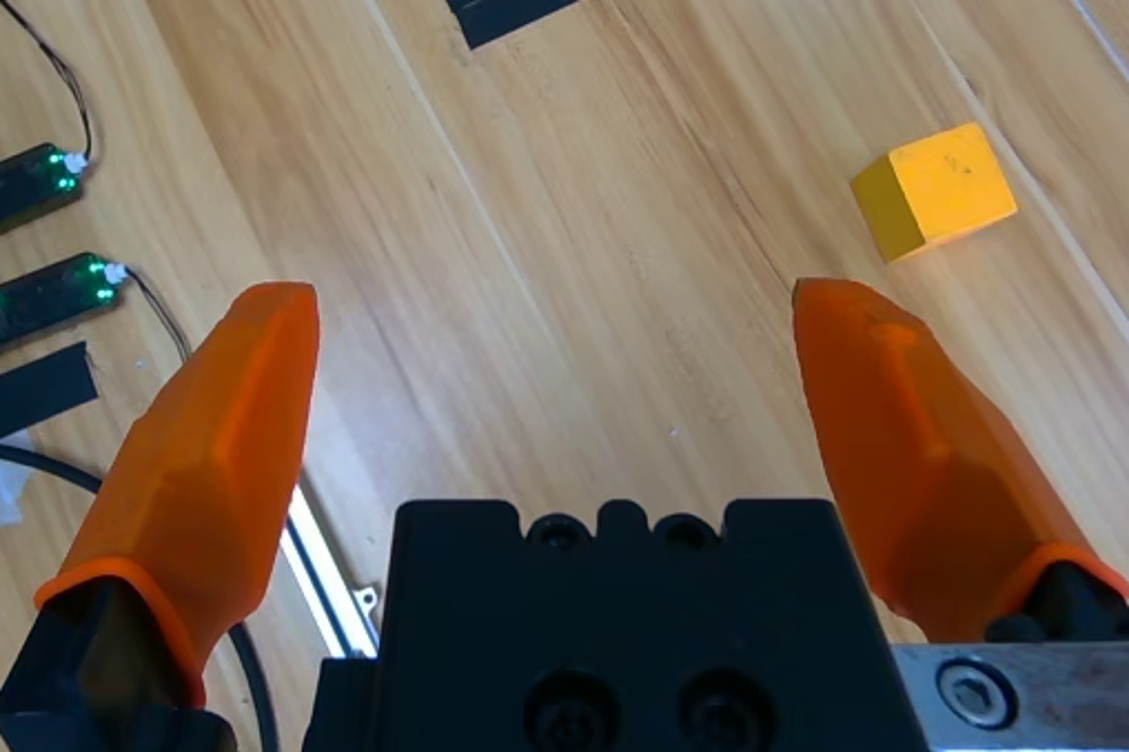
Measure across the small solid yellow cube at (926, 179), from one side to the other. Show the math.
Physical span ≈ 4.0 cm
Edges: (912, 142), (951, 239)
Span in the image = √((951 − 912)² + (239 − 142)²) = 105 px
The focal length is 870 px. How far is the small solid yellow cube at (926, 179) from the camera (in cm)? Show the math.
Distance = focal length × physical span / span in the image = 870 × 4.0 / 105 = 33.1 cm
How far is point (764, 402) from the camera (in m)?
0.36
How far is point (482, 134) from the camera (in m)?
0.38
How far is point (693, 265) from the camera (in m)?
0.37
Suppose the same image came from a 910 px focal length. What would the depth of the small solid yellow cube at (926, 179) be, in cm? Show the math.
Distance = focal length × physical span / span in the image = 910 × 4.0 / 105 = 34.7 cm
